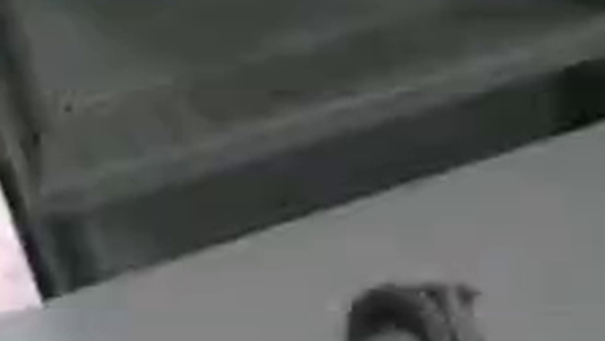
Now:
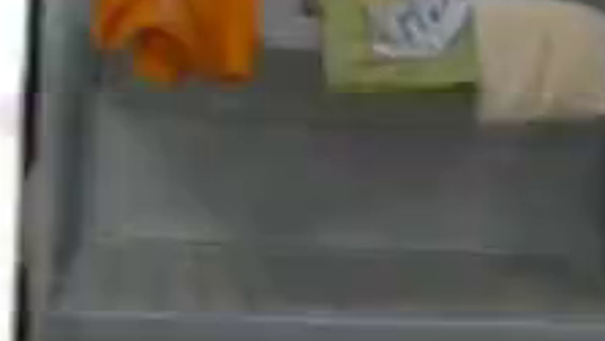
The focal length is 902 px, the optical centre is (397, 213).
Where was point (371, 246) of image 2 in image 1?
[319, 41]
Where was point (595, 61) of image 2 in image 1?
out of view
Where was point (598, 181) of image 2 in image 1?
out of view
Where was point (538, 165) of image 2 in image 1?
out of view
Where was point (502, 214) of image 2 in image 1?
out of view
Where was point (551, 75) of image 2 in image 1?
out of view
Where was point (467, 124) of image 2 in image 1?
out of view
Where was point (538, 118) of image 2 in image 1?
out of view
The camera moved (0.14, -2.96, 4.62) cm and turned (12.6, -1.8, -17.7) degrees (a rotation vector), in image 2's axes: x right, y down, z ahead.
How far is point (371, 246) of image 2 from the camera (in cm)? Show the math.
Match in image 1: (319, 41)
Lens distortion: small
Without the rotation = (319, 41) rotated by (-12.6, 1.8, 17.7) degrees = (373, 228)
Disparity in y = 228 - 246 = -18 px
Pixels from centre = 228 - 213 = 15 px
Depth = (focal length × move down - pixels from centre × move ahead) / disparity = (902 × (-2.96) - 15 × 4.62) / (-18) = (-2669.92 - 69.3) / (-18) = -2739.22 / (-18) = 152.2 cm
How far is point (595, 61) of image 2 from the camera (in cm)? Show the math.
Match in image 1: out of view, so can't triangulate
Estimated depth ≈ 116.5 cm
